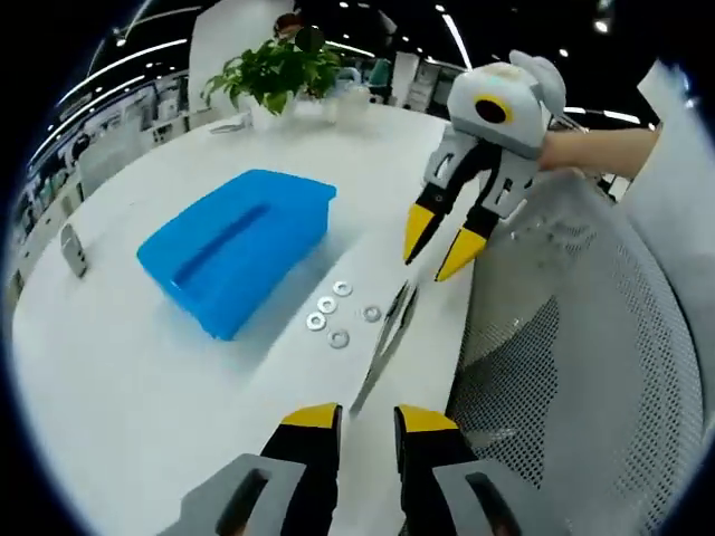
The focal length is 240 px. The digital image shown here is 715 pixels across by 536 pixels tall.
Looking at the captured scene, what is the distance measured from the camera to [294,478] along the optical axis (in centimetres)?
4.8

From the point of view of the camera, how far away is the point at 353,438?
0.129 meters

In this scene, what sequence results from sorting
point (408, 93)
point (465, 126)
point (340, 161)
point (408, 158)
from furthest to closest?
point (408, 93)
point (408, 158)
point (340, 161)
point (465, 126)

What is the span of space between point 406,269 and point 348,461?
6.90 inches

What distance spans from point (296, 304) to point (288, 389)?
2.78 inches

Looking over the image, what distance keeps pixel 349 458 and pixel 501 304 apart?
207 millimetres

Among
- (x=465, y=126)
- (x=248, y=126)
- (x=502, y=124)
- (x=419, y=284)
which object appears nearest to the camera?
(x=502, y=124)

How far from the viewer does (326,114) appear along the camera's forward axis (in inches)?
22.37

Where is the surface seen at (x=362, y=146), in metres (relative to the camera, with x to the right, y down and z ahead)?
(-0.016, -0.333, 0.470)

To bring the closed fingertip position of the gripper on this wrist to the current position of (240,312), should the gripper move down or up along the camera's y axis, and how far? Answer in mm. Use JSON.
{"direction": "up", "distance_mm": 43}

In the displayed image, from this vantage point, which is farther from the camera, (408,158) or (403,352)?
(408,158)

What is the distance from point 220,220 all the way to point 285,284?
4.48 inches

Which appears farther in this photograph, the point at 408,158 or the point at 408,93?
the point at 408,93

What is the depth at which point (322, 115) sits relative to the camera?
2.367ft

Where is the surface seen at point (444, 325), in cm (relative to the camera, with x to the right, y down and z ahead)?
(6.3, 3.0, 19.3)

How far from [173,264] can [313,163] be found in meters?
0.302

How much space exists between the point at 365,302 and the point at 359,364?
0.056m

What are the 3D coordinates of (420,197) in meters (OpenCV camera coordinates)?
(0.040, -0.074, 0.173)

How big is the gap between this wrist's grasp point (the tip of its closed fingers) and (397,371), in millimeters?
50

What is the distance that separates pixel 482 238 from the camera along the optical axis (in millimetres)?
154

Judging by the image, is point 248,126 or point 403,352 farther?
point 248,126

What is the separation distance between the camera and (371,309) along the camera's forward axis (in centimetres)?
19.3

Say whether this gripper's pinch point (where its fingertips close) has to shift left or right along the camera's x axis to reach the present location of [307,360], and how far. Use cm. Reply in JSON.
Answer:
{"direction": "left", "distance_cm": 4.7}

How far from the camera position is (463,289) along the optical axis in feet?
0.732

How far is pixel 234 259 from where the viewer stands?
203mm

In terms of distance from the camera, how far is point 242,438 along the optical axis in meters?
0.115

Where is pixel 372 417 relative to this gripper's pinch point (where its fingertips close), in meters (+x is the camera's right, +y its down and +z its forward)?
(-0.002, 0.025, 0.024)
